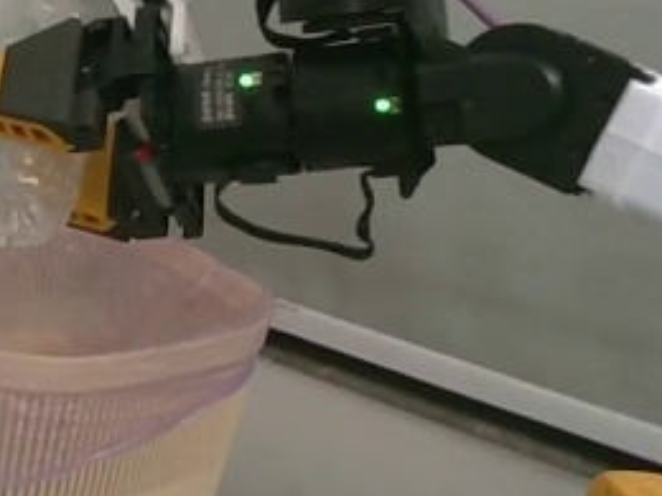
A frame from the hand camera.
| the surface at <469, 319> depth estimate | 88.2 cm |
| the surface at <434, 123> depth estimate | 41.9 cm |
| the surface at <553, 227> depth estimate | 84.3 cm |
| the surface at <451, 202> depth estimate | 86.7 cm |
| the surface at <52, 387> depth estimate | 51.2 cm |
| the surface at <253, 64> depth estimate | 43.8 cm |
